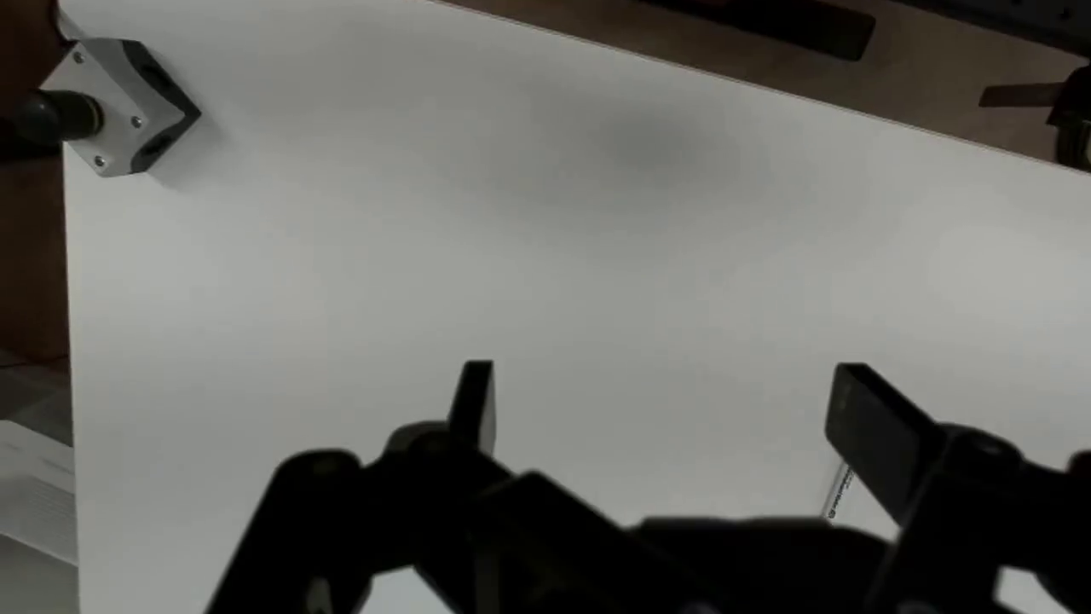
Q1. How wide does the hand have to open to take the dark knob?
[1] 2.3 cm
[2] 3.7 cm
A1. [2] 3.7 cm

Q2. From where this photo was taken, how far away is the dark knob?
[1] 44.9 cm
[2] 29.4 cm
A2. [1] 44.9 cm

